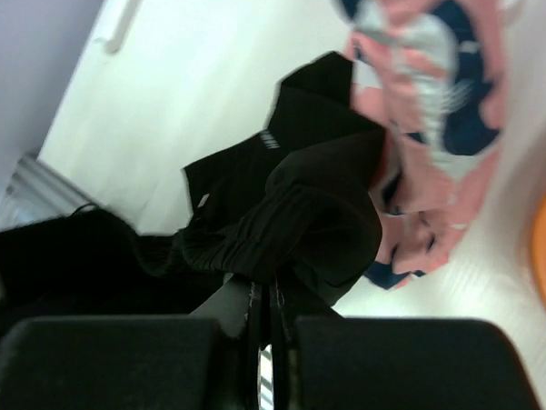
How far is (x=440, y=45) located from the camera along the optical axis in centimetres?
13.0

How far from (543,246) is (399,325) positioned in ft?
0.683

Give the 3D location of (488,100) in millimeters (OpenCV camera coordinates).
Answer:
(95, -46, 157)

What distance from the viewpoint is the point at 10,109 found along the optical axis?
2.009 feet

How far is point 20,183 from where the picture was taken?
0.657 m

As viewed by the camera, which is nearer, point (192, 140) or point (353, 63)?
point (353, 63)

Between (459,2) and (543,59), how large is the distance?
313 millimetres

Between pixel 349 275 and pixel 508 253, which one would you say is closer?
pixel 349 275

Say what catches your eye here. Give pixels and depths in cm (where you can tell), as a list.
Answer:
- pink garment (439,87): 14.6 cm
- black shorts (312,215)
- white table (184,96): 52.2 cm

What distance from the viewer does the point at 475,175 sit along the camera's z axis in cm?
20.4

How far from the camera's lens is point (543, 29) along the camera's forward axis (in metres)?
0.348

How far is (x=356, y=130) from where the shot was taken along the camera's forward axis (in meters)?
0.387

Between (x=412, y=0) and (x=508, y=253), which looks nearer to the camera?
(x=412, y=0)

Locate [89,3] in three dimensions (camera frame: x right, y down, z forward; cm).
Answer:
(-32.5, -35.7, 62.5)

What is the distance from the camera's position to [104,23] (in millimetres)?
593

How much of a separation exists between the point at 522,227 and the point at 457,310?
0.100 meters

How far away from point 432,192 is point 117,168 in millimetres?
489

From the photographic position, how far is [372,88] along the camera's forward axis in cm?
38.3
